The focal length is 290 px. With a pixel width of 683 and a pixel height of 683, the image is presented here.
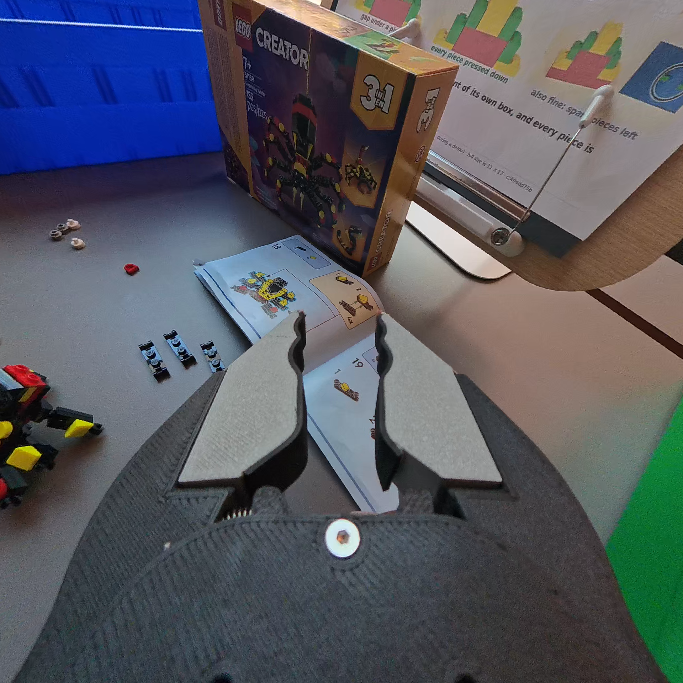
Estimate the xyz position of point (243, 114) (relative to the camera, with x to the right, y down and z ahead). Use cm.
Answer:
(-8.2, -19.0, 23.9)

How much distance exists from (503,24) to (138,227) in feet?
1.024

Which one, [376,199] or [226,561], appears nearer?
[226,561]

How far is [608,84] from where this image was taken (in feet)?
0.541

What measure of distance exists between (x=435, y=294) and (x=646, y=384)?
0.186 metres

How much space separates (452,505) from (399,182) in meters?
0.196

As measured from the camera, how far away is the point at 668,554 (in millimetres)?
129

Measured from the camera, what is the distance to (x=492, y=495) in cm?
6.1

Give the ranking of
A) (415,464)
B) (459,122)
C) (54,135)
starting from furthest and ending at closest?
1. (54,135)
2. (459,122)
3. (415,464)

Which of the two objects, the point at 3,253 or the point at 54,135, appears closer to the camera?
the point at 3,253

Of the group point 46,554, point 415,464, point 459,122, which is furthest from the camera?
point 459,122

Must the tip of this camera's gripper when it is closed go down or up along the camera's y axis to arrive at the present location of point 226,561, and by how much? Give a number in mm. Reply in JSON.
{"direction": "down", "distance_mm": 50}

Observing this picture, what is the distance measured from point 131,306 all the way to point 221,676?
228 millimetres

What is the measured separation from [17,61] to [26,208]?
0.340ft

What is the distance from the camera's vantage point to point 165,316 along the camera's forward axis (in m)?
0.206

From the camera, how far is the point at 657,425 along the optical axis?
0.712 ft

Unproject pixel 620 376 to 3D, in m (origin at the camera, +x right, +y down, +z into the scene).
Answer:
(0.232, 0.029, 0.239)

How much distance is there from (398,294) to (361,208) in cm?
7.9

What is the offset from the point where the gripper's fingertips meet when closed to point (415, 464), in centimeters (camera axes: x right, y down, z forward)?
(1.8, 4.3, -8.6)

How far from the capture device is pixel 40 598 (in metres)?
0.121

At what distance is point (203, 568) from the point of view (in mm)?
46

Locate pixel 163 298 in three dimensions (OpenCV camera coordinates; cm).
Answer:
(-13.3, -3.2, 21.4)

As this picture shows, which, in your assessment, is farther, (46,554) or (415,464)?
(46,554)

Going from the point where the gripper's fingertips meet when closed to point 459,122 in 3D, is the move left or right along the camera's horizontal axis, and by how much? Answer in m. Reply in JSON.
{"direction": "right", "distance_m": 0.089}

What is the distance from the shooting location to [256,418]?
0.253ft

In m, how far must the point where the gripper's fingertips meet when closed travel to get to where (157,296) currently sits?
0.152

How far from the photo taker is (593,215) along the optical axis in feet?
0.597
